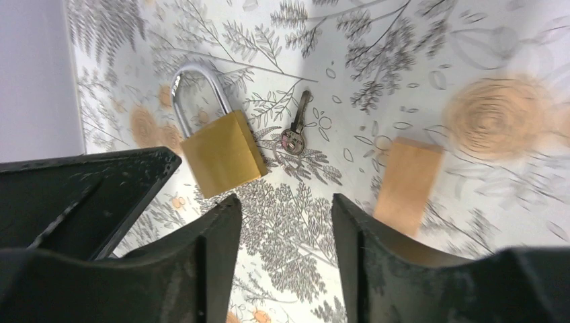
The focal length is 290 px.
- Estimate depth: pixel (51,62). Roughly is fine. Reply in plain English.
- Close to 37 cm.
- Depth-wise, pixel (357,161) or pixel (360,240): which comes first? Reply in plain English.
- Going with pixel (360,240).
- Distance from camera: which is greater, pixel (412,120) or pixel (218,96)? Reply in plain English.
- pixel (218,96)
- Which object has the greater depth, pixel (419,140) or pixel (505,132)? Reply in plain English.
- Looks like pixel (419,140).
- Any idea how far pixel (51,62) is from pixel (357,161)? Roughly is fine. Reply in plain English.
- Straight line: 42 cm.
